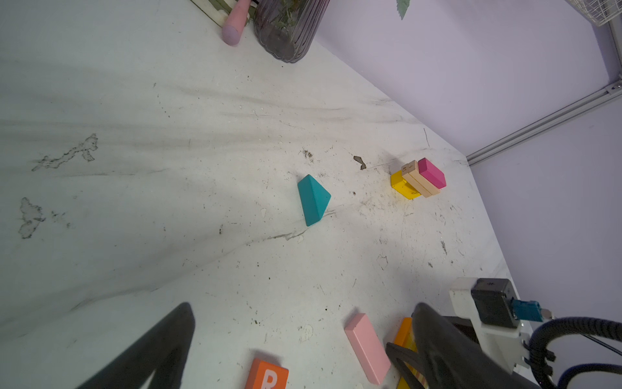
gripper aperture needed for the teal triangle near (314, 195), in cm? Digits only.
Answer: 3.9
Okay, the teal triangle near (314, 195) versus the yellow base block near (400, 185): which one's closer to the camera?
Answer: teal triangle
How far is the pink slab near (368, 347) to the teal triangle near (314, 195), in cm? Digits only.
Answer: 17.4
From where this photo was taken, how far away is the pink slab near (368, 347), in cm? Digits only.
Answer: 24.8
